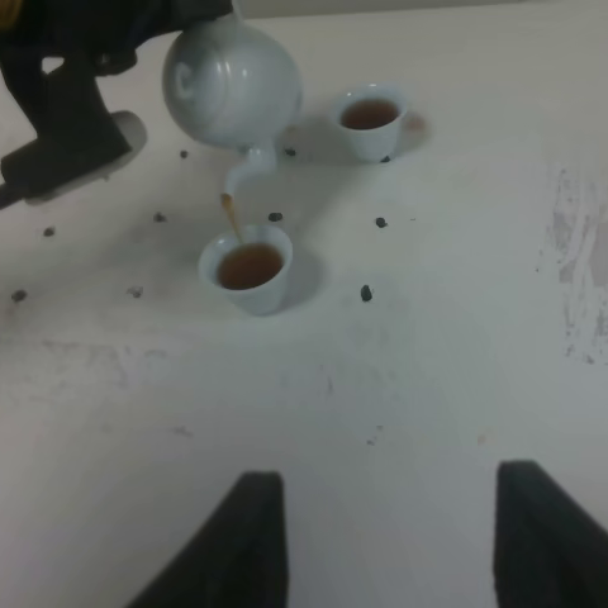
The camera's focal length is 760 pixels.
- L/R of the round pale-blue glazed porcelain teapot at (x=231, y=77) w.r.t. gripper: left
- remaining stroke from the jaw tips to the round pale-blue glazed porcelain teapot at (x=231, y=77) (centimetres): 33.2
